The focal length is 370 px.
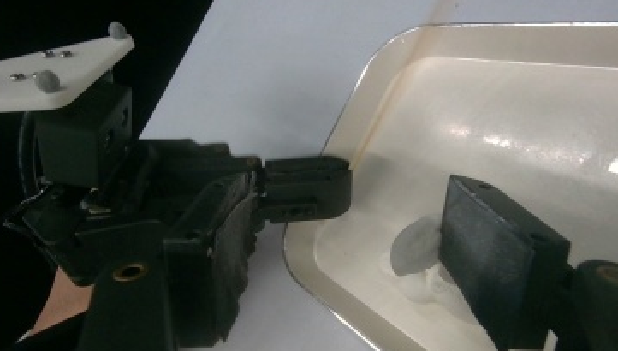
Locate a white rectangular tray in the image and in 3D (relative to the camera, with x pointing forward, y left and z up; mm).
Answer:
[392,72], at (218, -49, 60)

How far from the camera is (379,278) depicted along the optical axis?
0.589 feet

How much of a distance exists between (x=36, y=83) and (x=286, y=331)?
0.539ft

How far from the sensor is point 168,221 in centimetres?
15.0

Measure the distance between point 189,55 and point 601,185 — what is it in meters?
0.44

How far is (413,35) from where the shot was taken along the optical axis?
202 mm

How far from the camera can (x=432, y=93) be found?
0.20 meters

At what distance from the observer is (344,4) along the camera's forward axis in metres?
0.28

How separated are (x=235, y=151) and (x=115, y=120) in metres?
0.16

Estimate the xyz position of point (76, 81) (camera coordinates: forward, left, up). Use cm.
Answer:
(12.4, 7.8, 3.1)

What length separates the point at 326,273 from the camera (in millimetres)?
201

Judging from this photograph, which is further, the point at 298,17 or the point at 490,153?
the point at 298,17

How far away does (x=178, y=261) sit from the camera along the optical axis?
0.222ft

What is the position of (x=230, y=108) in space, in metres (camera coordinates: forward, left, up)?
(0.343, 0.072, 0.061)

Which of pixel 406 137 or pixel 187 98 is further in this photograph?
pixel 187 98

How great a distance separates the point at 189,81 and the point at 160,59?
0.33 meters

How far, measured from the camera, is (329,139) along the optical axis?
213 mm

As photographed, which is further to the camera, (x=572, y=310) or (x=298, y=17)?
(x=298, y=17)
